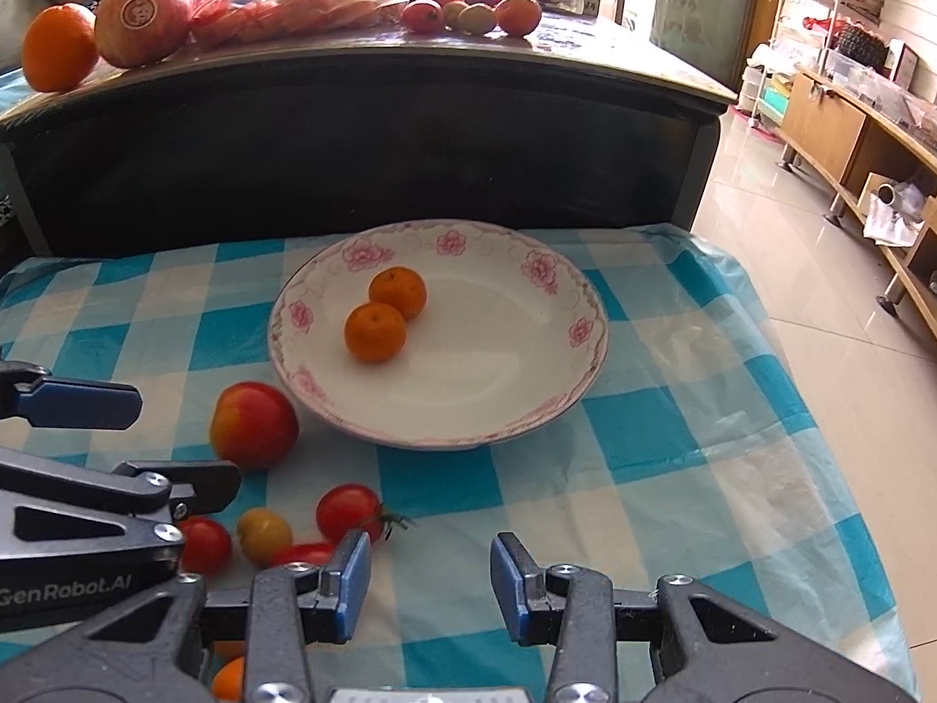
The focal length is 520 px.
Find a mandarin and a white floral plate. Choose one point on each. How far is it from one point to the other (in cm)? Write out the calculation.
Mandarin: pixel (375, 330), depth: about 26.2 cm
White floral plate: pixel (506, 343), depth: about 28.4 cm
Difference across the image: about 7.1 cm
Depth difference = 28.4 - 26.2 = 2.2 cm
Distance = sqrt(difference across the image^2 + depth difference^2) = sqrt(7.1^2 + 2.2^2) = 7.4 cm
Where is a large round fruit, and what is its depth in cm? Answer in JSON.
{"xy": [255, 427], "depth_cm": 21.9}
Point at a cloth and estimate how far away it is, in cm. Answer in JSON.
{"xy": [692, 462], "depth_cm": 23.7}
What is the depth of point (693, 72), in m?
0.292
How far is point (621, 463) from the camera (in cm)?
24.0
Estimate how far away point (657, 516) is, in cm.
22.2
